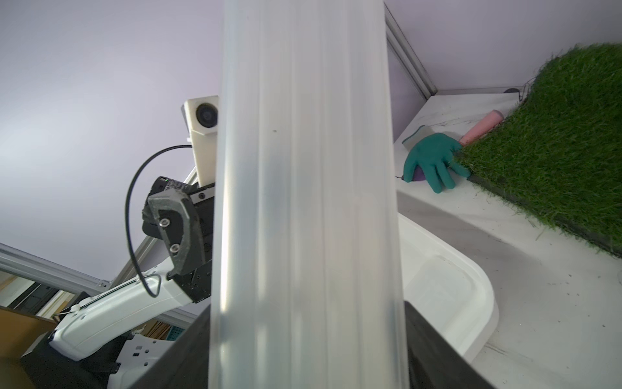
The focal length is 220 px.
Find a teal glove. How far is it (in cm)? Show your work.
Position in the image: (431, 154)
Edges: (430, 186), (449, 137)
Apparent span = √((449 - 430)² + (186 - 137)²) = 53 px
Actual span ≈ 11.3 cm
Depth = focal length × actual span / apparent span = 220 × 11.3 / 53 = 46.9 cm
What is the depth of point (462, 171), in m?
0.417
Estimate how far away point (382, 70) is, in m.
0.089
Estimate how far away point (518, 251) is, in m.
0.313
